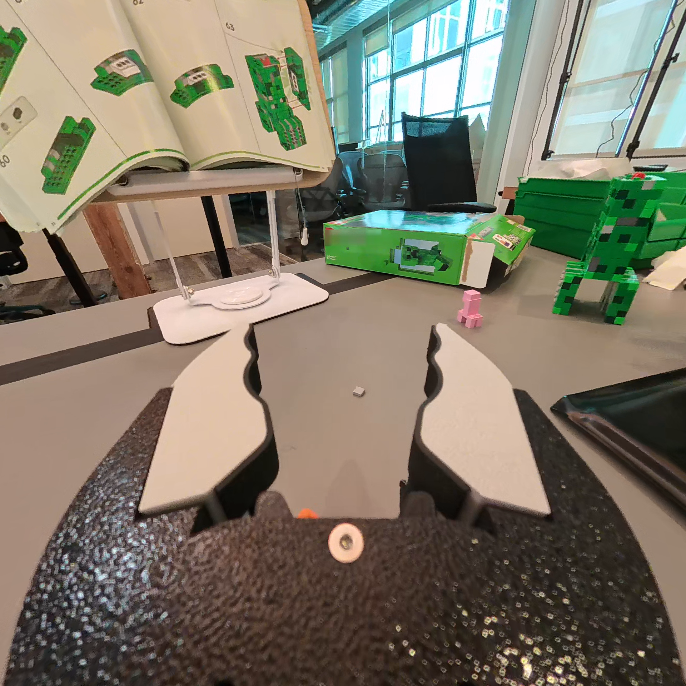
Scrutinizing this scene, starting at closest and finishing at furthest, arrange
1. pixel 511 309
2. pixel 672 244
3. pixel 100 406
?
pixel 100 406 < pixel 511 309 < pixel 672 244

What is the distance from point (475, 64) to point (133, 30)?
523.6cm

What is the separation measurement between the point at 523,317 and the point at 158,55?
479mm

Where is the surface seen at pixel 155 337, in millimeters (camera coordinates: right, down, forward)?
(-228, -7, 352)

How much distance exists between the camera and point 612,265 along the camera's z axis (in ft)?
1.012

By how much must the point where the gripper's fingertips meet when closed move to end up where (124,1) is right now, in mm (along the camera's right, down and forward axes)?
(-204, -309, 125)

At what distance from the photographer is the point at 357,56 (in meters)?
4.983

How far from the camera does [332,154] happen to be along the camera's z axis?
397 millimetres

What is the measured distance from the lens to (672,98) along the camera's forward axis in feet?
8.801

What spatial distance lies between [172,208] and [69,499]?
3759mm

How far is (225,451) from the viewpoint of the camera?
0.226 ft

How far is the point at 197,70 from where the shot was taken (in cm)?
29.0

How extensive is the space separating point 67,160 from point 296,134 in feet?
0.776

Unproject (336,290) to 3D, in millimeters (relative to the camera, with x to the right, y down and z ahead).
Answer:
(-10, -85, 462)

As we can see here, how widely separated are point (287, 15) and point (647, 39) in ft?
14.583

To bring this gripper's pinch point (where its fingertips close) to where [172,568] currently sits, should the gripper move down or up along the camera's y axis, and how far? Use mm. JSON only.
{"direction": "down", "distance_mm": 45}

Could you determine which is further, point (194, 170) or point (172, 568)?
point (194, 170)

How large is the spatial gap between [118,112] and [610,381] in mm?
478

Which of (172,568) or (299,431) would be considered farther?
(299,431)

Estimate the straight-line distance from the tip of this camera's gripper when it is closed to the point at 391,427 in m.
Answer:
0.110

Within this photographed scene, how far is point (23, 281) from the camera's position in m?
2.782

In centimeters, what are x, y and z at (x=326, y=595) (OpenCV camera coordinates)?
(-0.3, 3.8, 4.4)

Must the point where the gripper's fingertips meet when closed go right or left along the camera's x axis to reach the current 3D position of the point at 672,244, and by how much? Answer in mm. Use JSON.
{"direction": "right", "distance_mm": 504}

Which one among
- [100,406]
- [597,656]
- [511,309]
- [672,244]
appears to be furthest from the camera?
[672,244]

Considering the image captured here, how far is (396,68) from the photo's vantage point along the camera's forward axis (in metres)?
4.702

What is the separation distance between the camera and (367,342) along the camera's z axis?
1.057 ft

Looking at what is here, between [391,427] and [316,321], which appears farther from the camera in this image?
[316,321]
